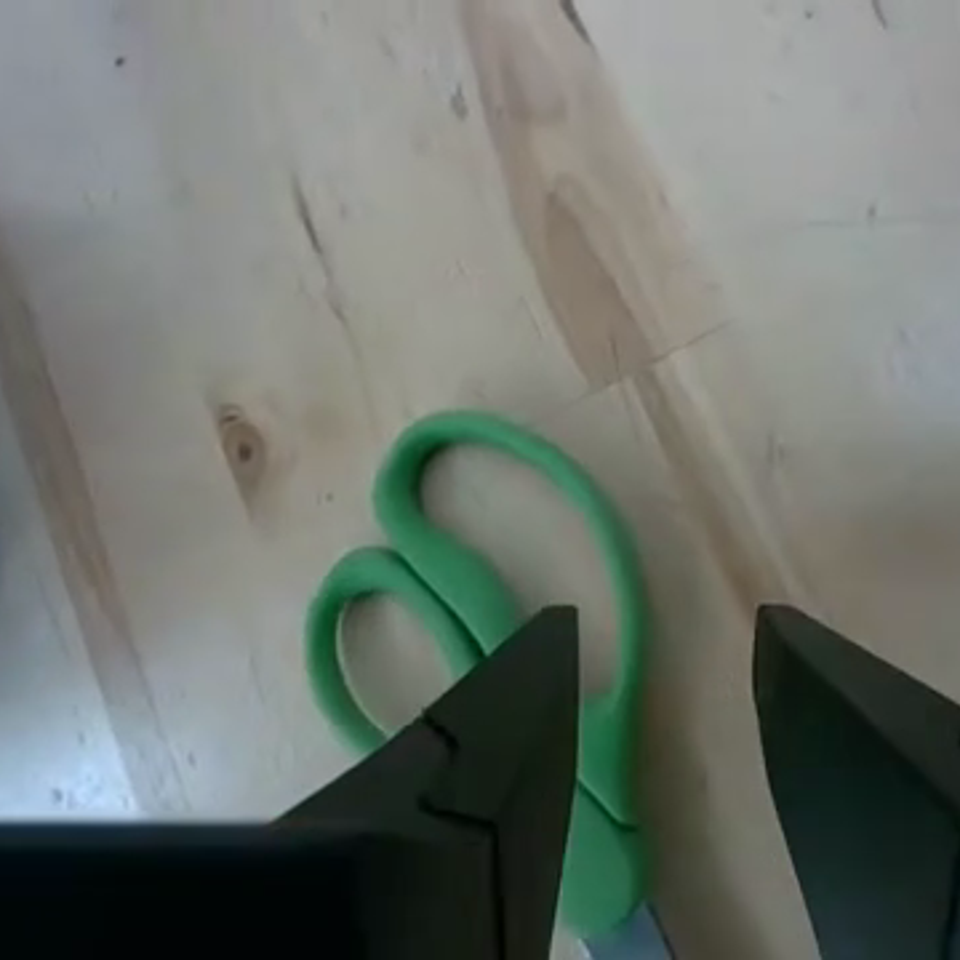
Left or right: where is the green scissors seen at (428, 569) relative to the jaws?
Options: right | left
left

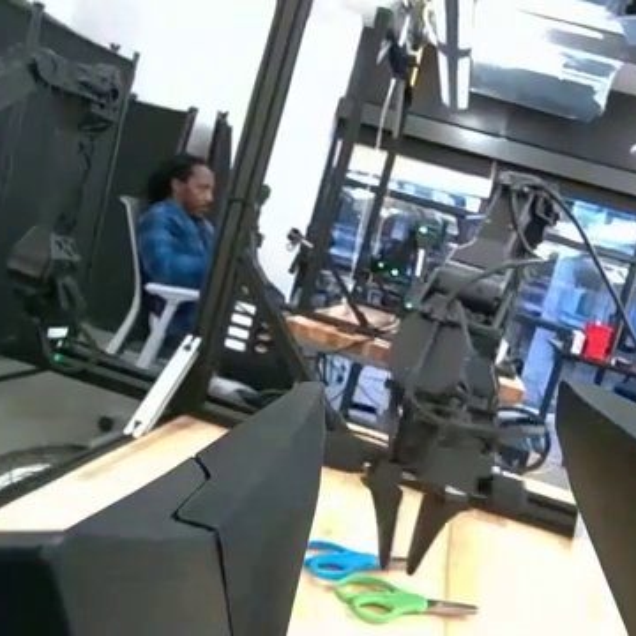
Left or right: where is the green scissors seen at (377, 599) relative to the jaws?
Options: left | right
left

